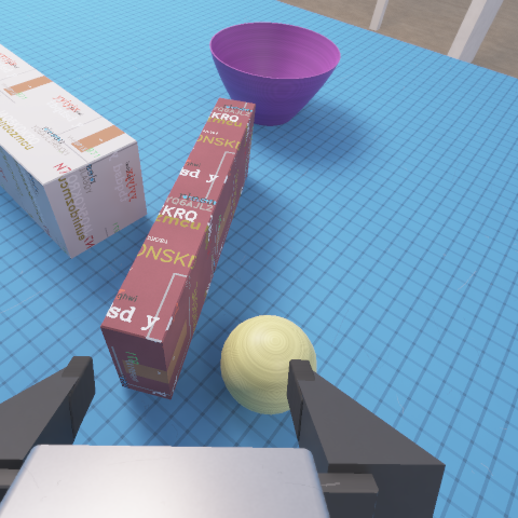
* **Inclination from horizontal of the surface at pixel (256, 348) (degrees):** 23°
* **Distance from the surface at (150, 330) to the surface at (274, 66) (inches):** 16 in
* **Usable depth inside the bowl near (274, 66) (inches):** 3 in
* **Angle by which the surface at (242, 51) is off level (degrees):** 64°
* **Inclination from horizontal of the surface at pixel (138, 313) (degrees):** 0°
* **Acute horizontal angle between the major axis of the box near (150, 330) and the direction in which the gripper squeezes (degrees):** 76°
